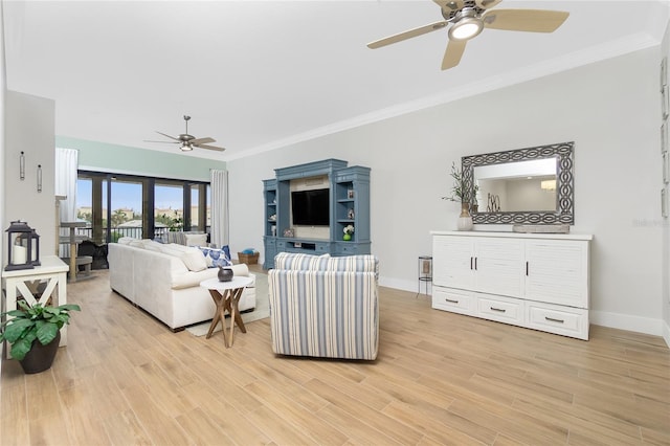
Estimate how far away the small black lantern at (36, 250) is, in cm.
267.8
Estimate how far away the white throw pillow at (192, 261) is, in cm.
322.5
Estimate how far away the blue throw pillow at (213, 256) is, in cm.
352.9
